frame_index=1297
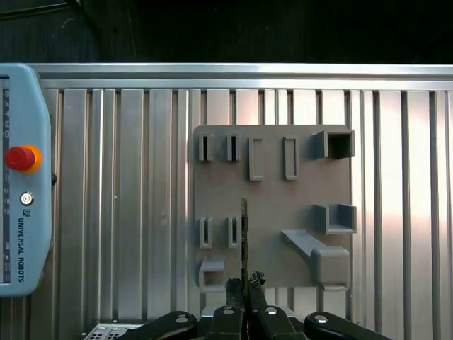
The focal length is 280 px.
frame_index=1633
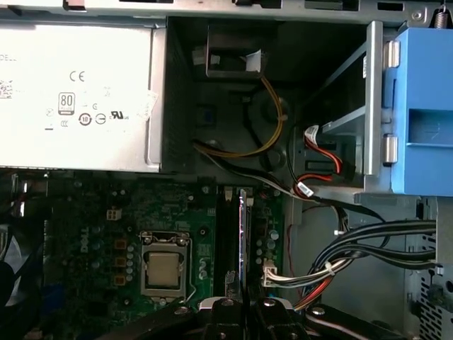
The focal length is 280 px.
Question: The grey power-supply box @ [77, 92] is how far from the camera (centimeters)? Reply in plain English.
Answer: The z-distance from the camera to the grey power-supply box @ [77, 92] is 14.6 centimetres.

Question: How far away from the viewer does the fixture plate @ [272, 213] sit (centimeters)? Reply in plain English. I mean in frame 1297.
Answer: The fixture plate @ [272, 213] has a depth from the camera of 37.5 centimetres.

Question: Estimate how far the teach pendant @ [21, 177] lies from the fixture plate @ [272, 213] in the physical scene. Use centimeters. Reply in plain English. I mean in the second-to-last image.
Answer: In the real scene, the fixture plate @ [272, 213] and the teach pendant @ [21, 177] are separated by 32.1 centimetres, point to point.

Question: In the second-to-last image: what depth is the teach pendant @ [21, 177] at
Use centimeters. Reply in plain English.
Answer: The teach pendant @ [21, 177] lies at roughly 34.4 centimetres from the camera.

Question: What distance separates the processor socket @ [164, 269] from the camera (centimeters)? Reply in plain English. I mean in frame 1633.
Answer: The distance from the camera to the processor socket @ [164, 269] is 27.9 centimetres.

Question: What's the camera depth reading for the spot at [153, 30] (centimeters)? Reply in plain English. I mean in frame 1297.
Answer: The camera sees the spot at [153, 30] at a depth of 115.3 centimetres.

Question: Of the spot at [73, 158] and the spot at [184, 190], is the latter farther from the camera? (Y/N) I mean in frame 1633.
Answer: Y

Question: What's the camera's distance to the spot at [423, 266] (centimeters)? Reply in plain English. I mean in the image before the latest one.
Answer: The spot at [423, 266] appears at a camera distance of 37.7 centimetres.

